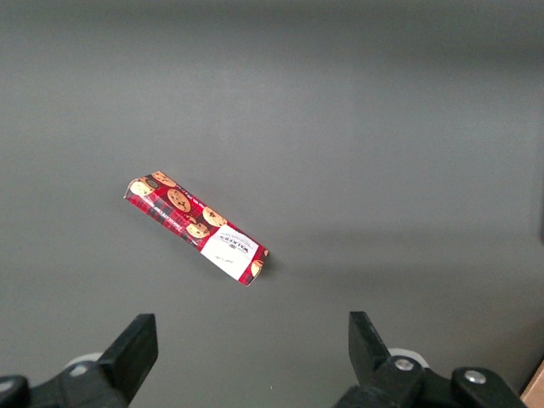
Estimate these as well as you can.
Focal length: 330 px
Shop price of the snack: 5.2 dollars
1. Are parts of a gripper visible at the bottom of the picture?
Yes, two black fingers.
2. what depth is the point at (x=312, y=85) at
The z-distance from the camera to the point at (x=312, y=85) is 20.4 inches.
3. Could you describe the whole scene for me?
A red package printed with pictures of cookies lies on a plain grey surface. Two black gripper fingers reach in from the bottom of the view, and a bit of something orange-brown shows in the lower right corner. The rest of the surface is mostly empty.
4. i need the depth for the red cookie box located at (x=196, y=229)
Seen from the camera, the red cookie box located at (x=196, y=229) lies at a depth of 19.5 inches.
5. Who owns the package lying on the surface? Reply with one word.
Unknown
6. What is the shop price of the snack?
5.2 dollars
